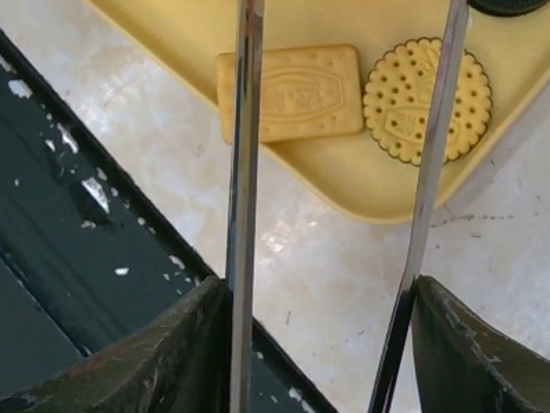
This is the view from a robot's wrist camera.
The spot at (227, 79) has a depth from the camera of 23.2 centimeters.
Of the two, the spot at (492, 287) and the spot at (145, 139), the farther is the spot at (145, 139).
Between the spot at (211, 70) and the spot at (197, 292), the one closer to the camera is the spot at (197, 292).
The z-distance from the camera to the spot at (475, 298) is 23.7 centimeters.
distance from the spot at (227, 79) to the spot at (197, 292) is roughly 12.0 centimeters
